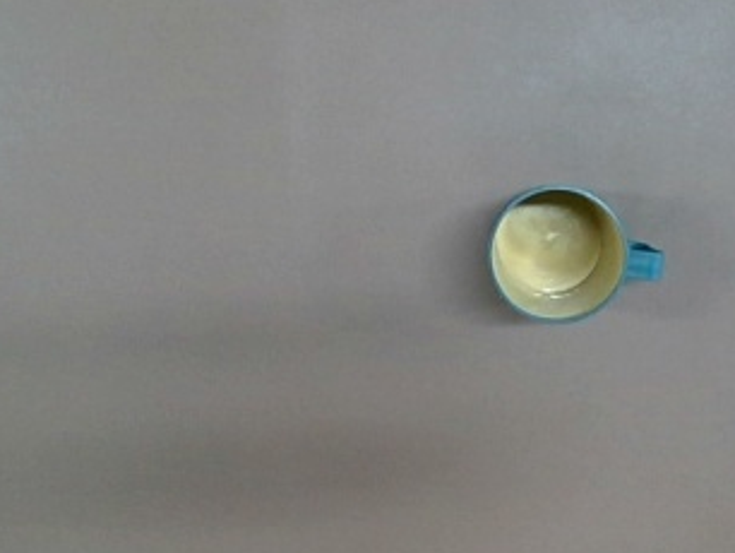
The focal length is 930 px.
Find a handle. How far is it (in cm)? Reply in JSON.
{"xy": [647, 263], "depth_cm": 62.2}
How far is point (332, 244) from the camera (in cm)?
64.9
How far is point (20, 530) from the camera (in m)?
0.694
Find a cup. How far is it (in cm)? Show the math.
Location: (560, 251)
Edge pixels: (537, 189), (600, 309)
Apparent size = √((600 - 537)² + (309 - 189)²) = 136 px
Real size ≈ 9.0 cm
Distance from the camera = focal length × real size / apparent size = 930 × 9.0 / 136 = 61.5 cm
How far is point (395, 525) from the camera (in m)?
0.687
